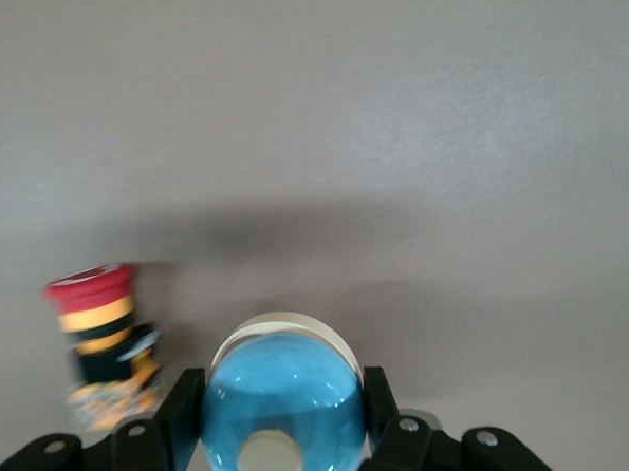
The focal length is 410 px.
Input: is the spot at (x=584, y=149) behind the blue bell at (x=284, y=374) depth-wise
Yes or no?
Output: yes
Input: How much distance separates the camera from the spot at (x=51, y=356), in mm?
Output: 229 millimetres
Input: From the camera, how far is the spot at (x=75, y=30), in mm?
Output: 206 millimetres
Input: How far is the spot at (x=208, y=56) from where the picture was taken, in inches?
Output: 8.0 inches
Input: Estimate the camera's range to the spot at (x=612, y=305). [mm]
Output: 203 millimetres
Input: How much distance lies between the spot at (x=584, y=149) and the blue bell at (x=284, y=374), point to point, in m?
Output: 0.175 metres
